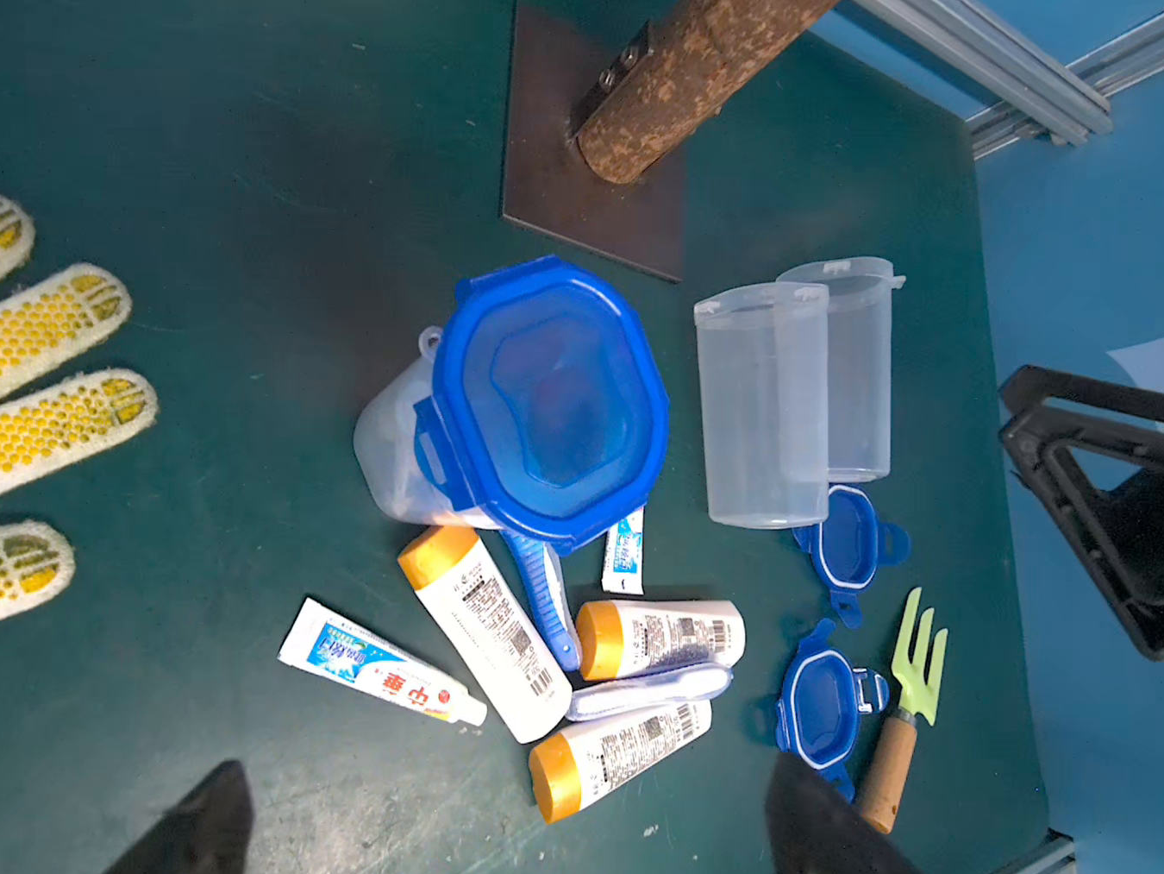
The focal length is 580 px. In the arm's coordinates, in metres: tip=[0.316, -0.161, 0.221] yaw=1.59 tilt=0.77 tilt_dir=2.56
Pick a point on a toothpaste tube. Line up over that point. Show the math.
Toothpaste tube: at (328, 646)
Where the gripper would land: (303, 615)
Error right in the image: about 0.012 m
Error up in the image: about -0.014 m
Image right, in the arm's axes = (cos(yaw), sin(yaw)) = (cos(1.59), sin(1.59)) = (-0.019, 1.000)
Image up, in the arm's axes = (-sin(yaw), cos(yaw)) = (-1.000, -0.019)
Move = error right * image right + error up * image up = 0.012 * (-0.019, 1.000) + (-0.014) * (-1.000, -0.019) = (0.014, 0.012) m
Goal = tip + move = (0.316, -0.161) + (0.014, 0.012) = (0.330, -0.149) m
Distance to move = sqrt(0.014^2 + 0.012^2) = 0.018 m
Lined up already (within 0.02 m)? 0.018 < 0.02, so yes
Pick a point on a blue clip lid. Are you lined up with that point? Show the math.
Blue clip lid: at (547, 412)
Where the gripper would land: (303, 615)
Error right in the image: about 0.054 m
Error up in the image: about 0.073 m
Image right, in the arm's axes = (cos(yaw), sin(yaw)) = (cos(1.59), sin(1.59)) = (-0.019, 1.000)
Image up, in the arm's axes = (-sin(yaw), cos(yaw)) = (-1.000, -0.019)
Move = error right * image right + error up * image up = 0.054 * (-0.019, 1.000) + 0.073 * (-1.000, -0.019) = (-0.074, 0.053) m
Goal = tip + move = (0.316, -0.161) + (-0.074, 0.053) = (0.242, -0.108) m
Distance to move = sqrt((-0.074)^2 + 0.053^2) = 0.091 m
Lined up (within 0.02 m)? 0.091 >= 0.02, so no
